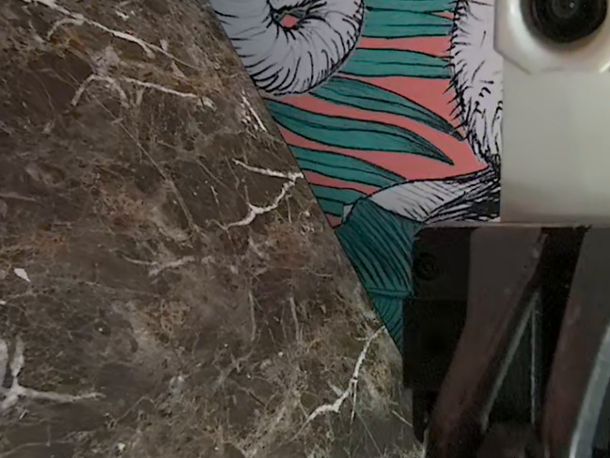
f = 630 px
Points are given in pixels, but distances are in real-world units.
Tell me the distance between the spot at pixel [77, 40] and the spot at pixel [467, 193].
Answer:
40.6 cm
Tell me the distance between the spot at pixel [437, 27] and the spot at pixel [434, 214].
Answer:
20.2 cm
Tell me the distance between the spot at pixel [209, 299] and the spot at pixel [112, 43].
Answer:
20.5 cm
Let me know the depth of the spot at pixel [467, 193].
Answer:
71.7 cm
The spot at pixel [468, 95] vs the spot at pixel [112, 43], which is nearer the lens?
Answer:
the spot at pixel [112, 43]
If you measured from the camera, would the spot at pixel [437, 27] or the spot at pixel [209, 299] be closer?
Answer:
the spot at pixel [209, 299]
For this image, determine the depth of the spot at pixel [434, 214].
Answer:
73.7 cm
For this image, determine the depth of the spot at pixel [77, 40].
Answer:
51.3 cm
